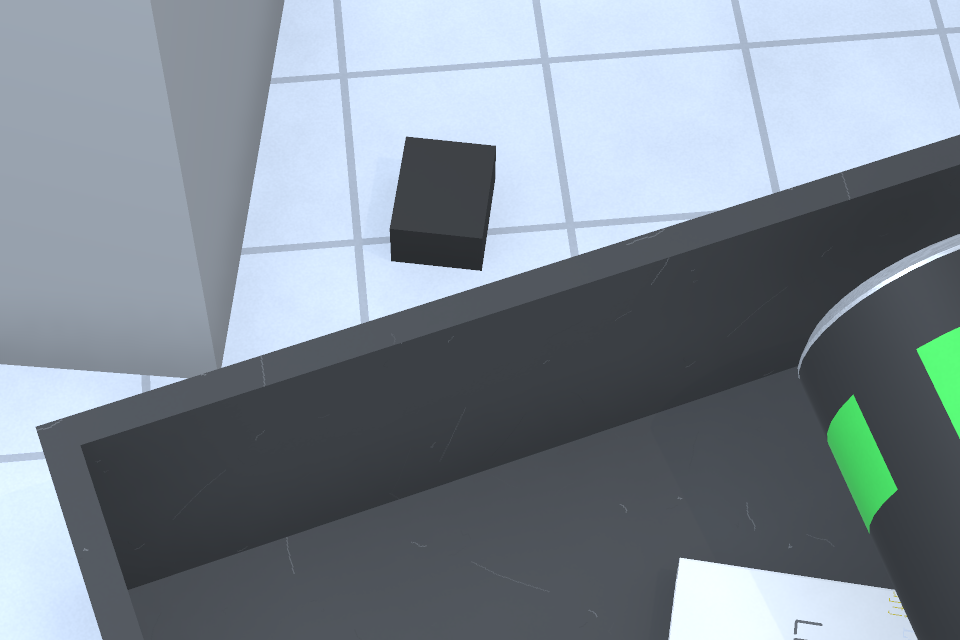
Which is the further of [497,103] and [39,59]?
[497,103]

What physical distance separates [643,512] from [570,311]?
0.068 m

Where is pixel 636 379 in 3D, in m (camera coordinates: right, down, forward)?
(0.038, 0.015, 0.531)

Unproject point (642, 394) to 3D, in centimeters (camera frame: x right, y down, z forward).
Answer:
(4.0, 1.9, 53.9)

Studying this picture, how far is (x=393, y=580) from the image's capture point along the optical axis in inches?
20.65

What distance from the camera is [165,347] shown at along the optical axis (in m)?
0.546

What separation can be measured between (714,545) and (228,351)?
135 mm

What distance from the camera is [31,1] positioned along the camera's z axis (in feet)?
1.432

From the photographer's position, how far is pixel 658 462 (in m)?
0.543

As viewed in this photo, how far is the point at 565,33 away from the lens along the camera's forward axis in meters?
0.621

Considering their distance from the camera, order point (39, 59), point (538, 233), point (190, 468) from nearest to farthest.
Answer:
1. point (39, 59)
2. point (190, 468)
3. point (538, 233)

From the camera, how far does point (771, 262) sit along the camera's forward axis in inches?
20.02

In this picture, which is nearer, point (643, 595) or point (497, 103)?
point (643, 595)

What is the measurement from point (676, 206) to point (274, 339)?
0.115 meters

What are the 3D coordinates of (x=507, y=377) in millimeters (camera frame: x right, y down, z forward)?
(6, 13, 507)

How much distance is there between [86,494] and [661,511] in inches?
5.94

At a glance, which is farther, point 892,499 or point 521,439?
point 521,439

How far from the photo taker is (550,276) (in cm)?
48.6

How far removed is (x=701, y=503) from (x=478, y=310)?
0.301ft

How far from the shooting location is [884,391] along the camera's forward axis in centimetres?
46.6

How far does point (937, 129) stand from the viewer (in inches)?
23.77

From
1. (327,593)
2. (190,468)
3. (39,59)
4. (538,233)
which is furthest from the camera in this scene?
(538,233)

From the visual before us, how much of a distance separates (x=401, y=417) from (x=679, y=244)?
0.249ft
